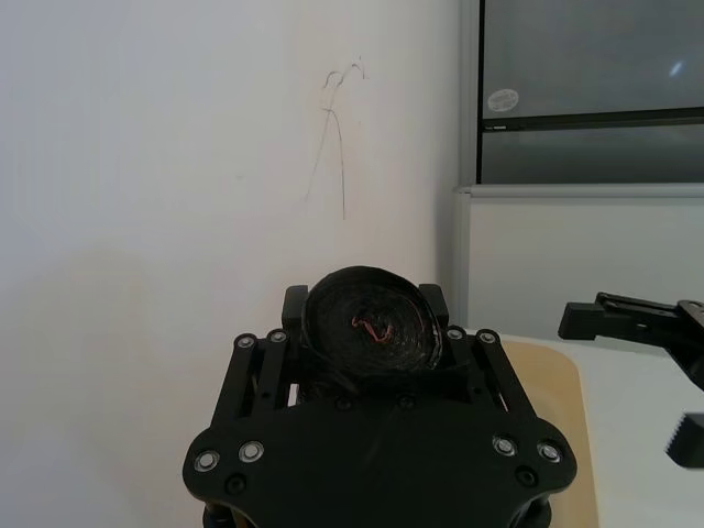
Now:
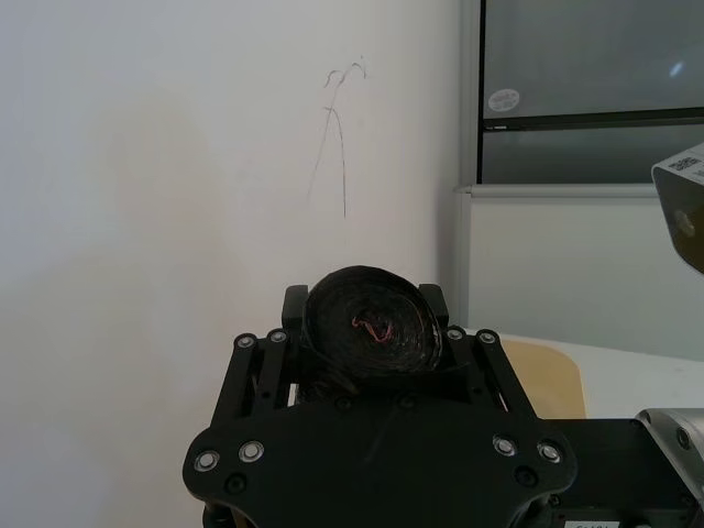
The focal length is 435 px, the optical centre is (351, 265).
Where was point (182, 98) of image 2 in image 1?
[179, 100]
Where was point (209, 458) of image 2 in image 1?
on the gripper
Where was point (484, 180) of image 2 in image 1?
[484, 181]
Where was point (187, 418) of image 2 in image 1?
[185, 417]
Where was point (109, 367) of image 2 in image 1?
[107, 367]
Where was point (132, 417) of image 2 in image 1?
[130, 416]
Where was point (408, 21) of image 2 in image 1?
[407, 22]
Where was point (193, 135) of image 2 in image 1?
[190, 137]
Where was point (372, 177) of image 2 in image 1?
[370, 178]
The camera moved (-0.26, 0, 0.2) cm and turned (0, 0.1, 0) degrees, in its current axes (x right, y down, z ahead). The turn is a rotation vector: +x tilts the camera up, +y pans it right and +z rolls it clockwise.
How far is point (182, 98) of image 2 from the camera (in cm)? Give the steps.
Match in image 1: (179, 100)
Lens distortion: small
Corrected for the turn = (179, 100) rotated by (0, -0.1, 0) degrees = (178, 100)
Disparity in x = 178 - 182 = -4 px, too small to triangulate
Depth ≈ 25.1 cm
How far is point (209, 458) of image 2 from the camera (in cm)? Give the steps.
Match in image 1: it moves with the camera, so can't triangulate
Depth ≈ 10.5 cm
